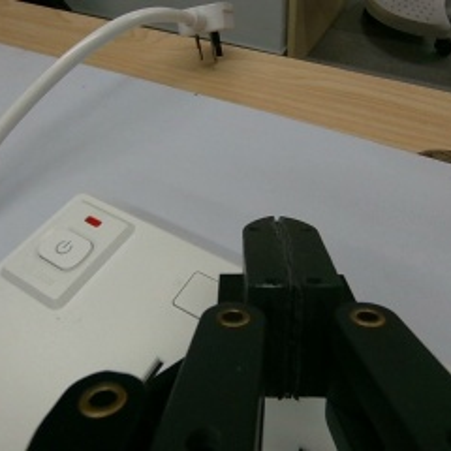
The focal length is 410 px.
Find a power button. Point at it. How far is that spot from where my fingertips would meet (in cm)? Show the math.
Where the fingertips would meet: at (274, 249), depth ≈ 11.2 cm
Power button: at (64, 248), depth ≈ 13.7 cm
Ahead = object depth − fingertip depth = 13.7 − 11.2 = 2.5 cm
Right of the fingertips ≈ -6.8 cm
Down from the fingertips ≈ 0.1 cm
Straight-line distance = √(ahead² + right² + down²) = √(2.5² + (-6.8)² + 0.1²) = 7.2 cm
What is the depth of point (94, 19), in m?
0.357
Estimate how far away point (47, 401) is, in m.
0.107
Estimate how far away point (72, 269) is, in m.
0.132
